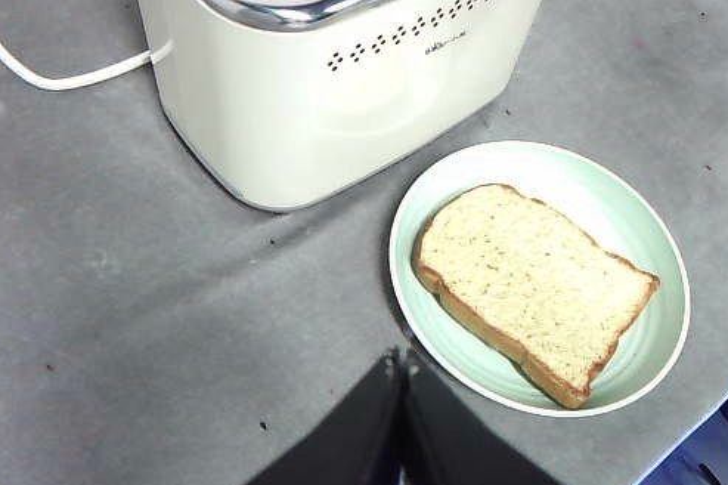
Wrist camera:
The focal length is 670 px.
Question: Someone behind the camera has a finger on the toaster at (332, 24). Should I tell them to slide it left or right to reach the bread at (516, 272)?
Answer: right

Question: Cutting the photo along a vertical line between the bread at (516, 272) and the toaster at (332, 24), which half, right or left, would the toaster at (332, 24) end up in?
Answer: left

